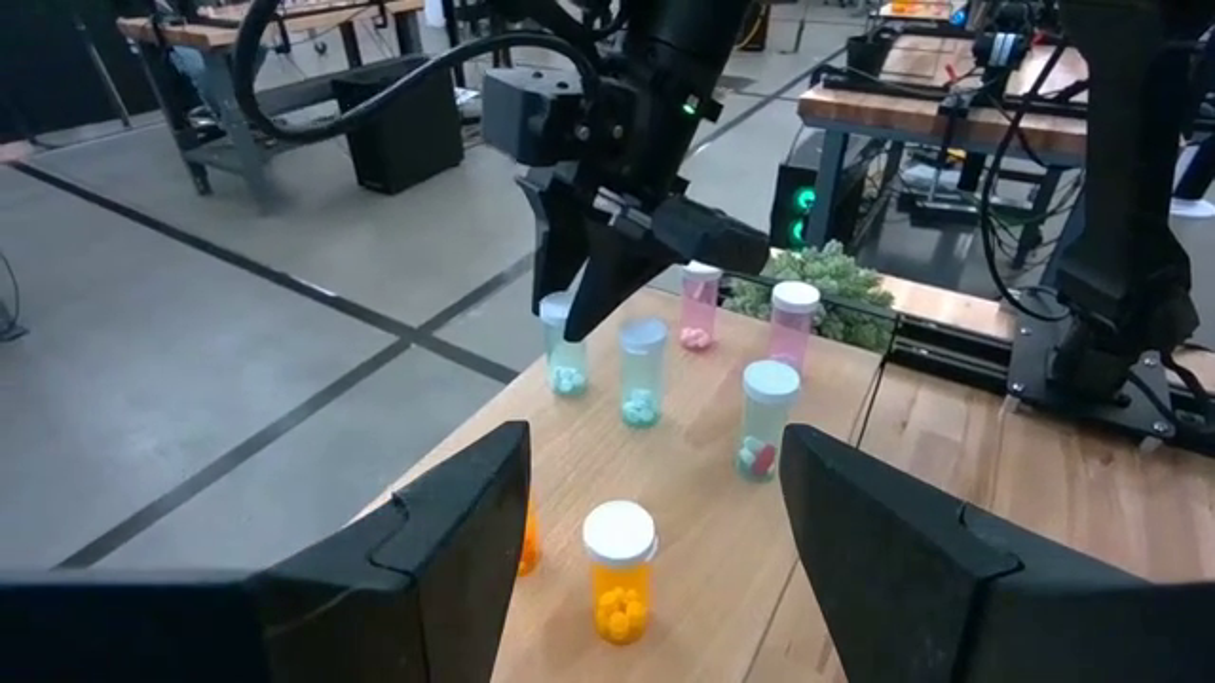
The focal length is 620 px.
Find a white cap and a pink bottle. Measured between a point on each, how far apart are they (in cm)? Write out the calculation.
White cap: pixel (617, 528), depth: about 22.7 cm
Pink bottle: pixel (697, 312), depth: about 41.1 cm
Gap across the image: about 10.6 cm
Depth gap = 41.1 - 22.7 = 18.4 cm
Distance = sqrt(gap across the image^2 + depth gap^2) = sqrt(10.6^2 + 18.4^2) = 21.2 cm
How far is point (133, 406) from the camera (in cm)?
187.1
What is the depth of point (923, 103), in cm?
148.7
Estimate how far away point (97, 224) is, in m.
2.91
